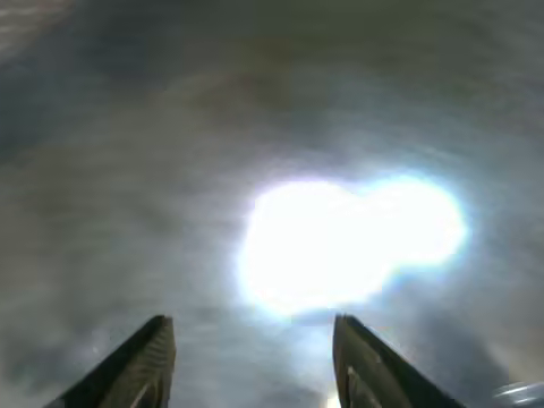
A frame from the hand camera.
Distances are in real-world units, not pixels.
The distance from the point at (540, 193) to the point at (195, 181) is 0.25 m.
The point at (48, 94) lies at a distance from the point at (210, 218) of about 0.18 m.
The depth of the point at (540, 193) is 0.26 m.
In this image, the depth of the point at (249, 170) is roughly 0.29 m.
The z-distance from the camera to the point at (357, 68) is 0.27 m.
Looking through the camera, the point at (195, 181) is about 0.30 m away.
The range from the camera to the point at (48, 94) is 0.31 m.
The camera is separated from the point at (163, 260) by 0.32 m.
